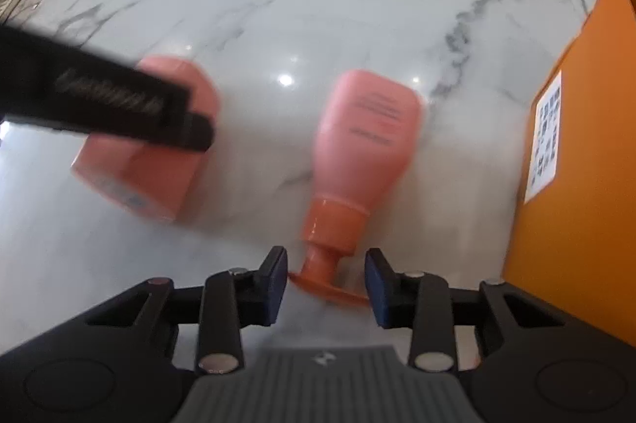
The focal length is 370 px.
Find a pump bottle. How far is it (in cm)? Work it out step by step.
Pixel: (363, 145)
Edge pixels: (316, 296), (386, 77)
Size in pixels = √((386 − 316)² + (296 − 77)²) = 230 px
Real size ≈ 9.1 cm
Distance = focal length × real size ÷ size in pixels = 370 × 9.1 ÷ 230 = 14.6 cm
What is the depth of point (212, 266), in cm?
17.3
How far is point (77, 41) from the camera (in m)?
0.256
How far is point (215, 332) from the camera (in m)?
0.066
